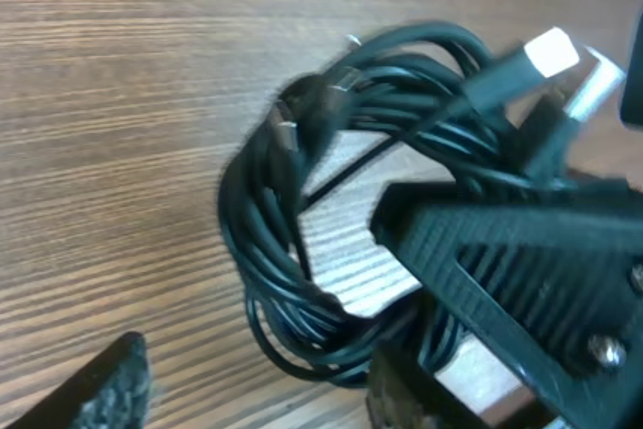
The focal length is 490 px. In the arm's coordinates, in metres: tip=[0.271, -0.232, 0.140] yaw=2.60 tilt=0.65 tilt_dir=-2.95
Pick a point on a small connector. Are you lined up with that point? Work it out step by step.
Small connector: at (568, 104)
Spot straight below the gripper: (100, 247)
Gap right in the picture ≈ 0.065 m
Gap up in the picture ≈ 0.052 m
Picture right, in the arm's axes = (cos(yaw), sin(yaw)) = (cos(2.60), sin(2.60)) = (-0.857, 0.516)
Picture up, in the arm's axes = (-sin(yaw), cos(yaw)) = (-0.516, -0.857)
Move = gap right × picture right + gap up × picture up = 0.065 × (-0.857, 0.516) + 0.052 × (-0.516, -0.857) = (-0.083, -0.011) m
Goal = tip + move = (0.271, -0.232) + (-0.083, -0.011) = (0.188, -0.243) m
Length of the move = √((-0.083)² + (-0.011)²) = 0.084 m
Lined up (within 0.02 m)? 0.084 ≥ 0.02, so no
